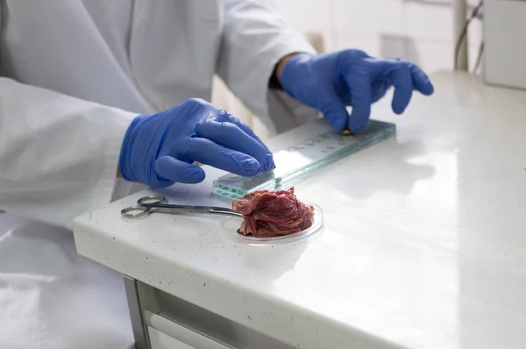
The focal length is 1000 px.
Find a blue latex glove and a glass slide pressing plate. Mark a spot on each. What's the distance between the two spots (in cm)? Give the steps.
Blue latex glove: pixel (188, 145), depth ≈ 100.5 cm
Glass slide pressing plate: pixel (303, 160), depth ≈ 105.4 cm
Difference in the image plane ≈ 11.9 cm
Depth difference = 105.4 - 100.5 = 4.9 cm
Distance = sqrt(difference in the image plane^2 + depth difference^2) = sqrt(11.9^2 + 4.9^2) = 12.9 cm
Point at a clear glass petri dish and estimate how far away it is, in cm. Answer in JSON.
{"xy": [243, 239], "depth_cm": 90.3}
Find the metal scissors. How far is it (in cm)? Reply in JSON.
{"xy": [170, 209], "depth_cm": 96.5}
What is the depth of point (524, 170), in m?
1.008
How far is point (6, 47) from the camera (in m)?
1.212
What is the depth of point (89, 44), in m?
1.216
